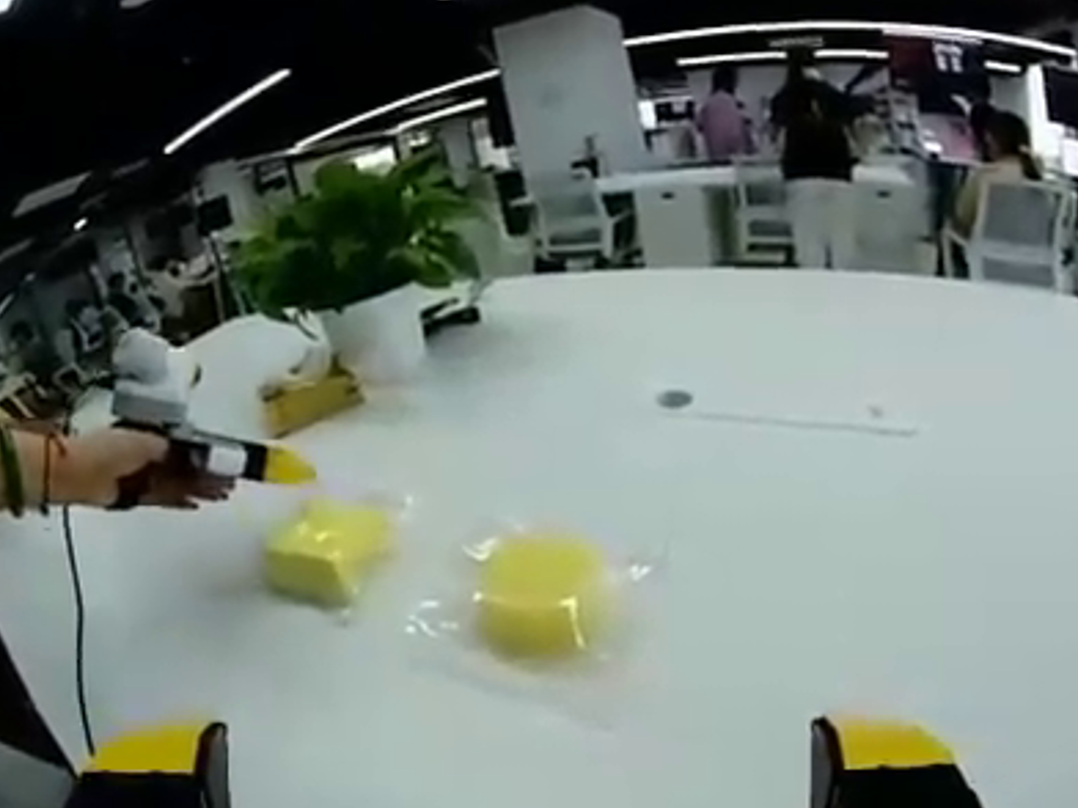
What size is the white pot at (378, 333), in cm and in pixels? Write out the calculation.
Actual size ≈ 12.8 cm
Edges: (337, 355), (421, 329)
Apparent size = √((421 - 337)² + (355 - 329)²) = 88 px
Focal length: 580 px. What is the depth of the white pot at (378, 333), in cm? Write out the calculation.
Depth = focal length · actual size / apparent size = 580 · 12.8 / 88 = 84.4 cm
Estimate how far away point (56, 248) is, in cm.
398.4
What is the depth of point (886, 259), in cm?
243.4
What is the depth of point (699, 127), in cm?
422.4
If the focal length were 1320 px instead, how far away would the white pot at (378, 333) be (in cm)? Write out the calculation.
Depth = focal length · actual size / apparent size = 1320 · 12.8 / 88 = 192.0 cm
